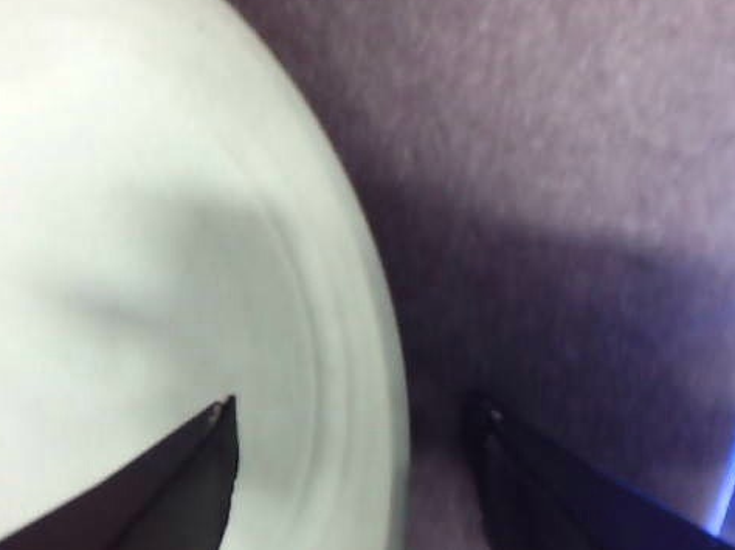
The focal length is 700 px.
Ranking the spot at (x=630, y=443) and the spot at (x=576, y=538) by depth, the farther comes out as the spot at (x=630, y=443).
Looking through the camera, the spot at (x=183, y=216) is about 5.7 in away.
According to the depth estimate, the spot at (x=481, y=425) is 4.6 in from the camera.
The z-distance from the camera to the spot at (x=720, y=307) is 4.3 in.
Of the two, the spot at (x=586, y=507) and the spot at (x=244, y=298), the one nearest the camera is the spot at (x=586, y=507).
